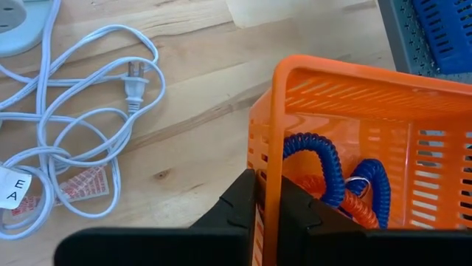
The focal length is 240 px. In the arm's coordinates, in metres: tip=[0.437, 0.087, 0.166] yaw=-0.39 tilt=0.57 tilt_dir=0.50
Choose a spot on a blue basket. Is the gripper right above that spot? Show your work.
Blue basket: at (445, 15)
Going straight down, the gripper lands at: (189, 164)
Error right in the image ≈ 0.197 m
Error up in the image ≈ 0.133 m
Image right, in the arm's axes = (cos(yaw), sin(yaw)) = (cos(-0.39), sin(-0.39)) = (0.925, -0.380)
Image up, in the arm's axes = (-sin(yaw), cos(yaw)) = (0.380, 0.925)
Move = error right * image right + error up * image up = 0.197 * (0.925, -0.380) + 0.133 * (0.380, 0.925) = (0.233, 0.048) m
Goal = tip + move = (0.437, 0.087) + (0.233, 0.048) = (0.670, 0.135) m
Length of the move = sqrt(0.233^2 + 0.048^2) = 0.238 m
Lined up (within 0.02 m)? 0.238 >= 0.02, so no
